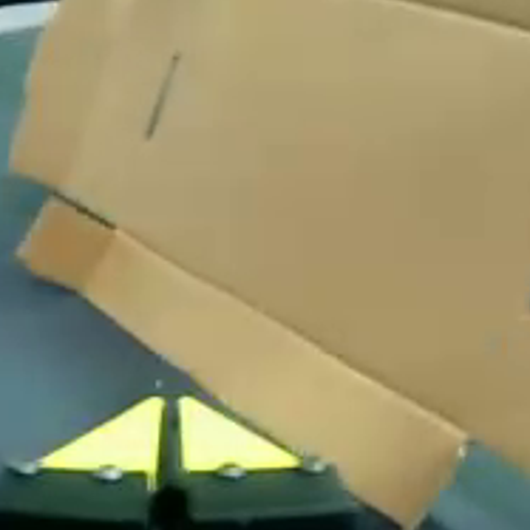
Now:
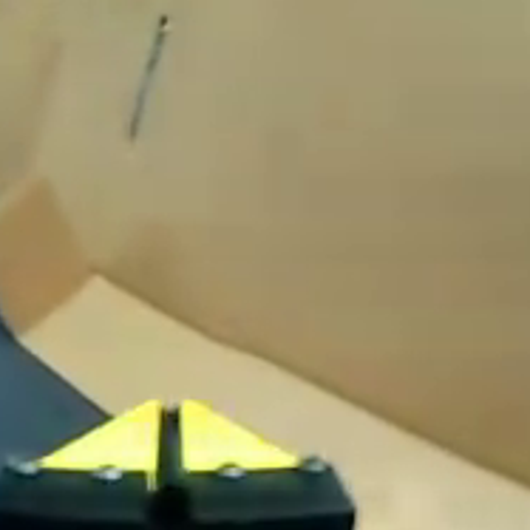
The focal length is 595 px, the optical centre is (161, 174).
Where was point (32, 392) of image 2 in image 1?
[77, 329]
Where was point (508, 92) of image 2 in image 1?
[367, 176]
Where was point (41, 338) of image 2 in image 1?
[92, 288]
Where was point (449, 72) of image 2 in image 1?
[336, 158]
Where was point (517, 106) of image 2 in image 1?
[371, 185]
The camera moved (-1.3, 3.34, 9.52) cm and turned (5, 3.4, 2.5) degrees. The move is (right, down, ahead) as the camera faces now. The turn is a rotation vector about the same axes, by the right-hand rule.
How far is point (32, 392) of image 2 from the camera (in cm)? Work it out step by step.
Same point in image 1: (77, 329)
Lens distortion: too large to triangulate
Depth by eye ≈ 16.7 cm
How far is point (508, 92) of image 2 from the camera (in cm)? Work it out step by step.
Same point in image 1: (367, 176)
Lens distortion: too large to triangulate
Depth by eye ≈ 11.2 cm
